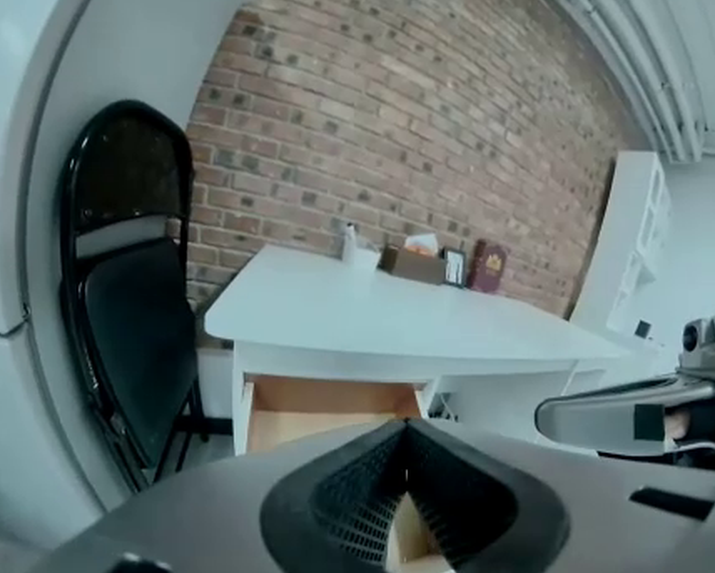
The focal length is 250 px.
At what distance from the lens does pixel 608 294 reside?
1.059m

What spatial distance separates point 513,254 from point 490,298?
32.7 centimetres

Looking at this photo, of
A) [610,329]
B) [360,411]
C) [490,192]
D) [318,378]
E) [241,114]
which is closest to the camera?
[318,378]

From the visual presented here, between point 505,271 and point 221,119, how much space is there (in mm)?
1288

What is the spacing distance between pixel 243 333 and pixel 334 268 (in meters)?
0.462

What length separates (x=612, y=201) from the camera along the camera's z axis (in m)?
1.073

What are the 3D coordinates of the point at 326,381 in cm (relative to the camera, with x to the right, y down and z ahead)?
(-4.9, 14.1, 36.8)

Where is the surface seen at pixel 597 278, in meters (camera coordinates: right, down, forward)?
(1.476, -0.059, 1.141)

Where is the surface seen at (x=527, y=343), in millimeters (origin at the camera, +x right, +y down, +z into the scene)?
(353, 122, 448)

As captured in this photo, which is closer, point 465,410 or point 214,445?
point 214,445

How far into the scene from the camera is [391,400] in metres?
0.436

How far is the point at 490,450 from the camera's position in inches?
2.78

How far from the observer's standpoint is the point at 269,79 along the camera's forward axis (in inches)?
25.76

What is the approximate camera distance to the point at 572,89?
2.875ft

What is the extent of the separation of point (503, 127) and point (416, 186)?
0.519 metres

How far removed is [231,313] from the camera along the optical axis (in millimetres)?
282

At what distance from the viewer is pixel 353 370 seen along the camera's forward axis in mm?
358

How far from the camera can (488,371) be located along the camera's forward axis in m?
0.448

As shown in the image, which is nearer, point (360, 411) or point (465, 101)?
point (360, 411)

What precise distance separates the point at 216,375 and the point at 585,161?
212.6 cm

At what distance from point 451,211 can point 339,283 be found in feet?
2.060

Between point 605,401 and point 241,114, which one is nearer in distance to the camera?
point 605,401

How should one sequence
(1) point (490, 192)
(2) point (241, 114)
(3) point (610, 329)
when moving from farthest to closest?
(3) point (610, 329) → (1) point (490, 192) → (2) point (241, 114)
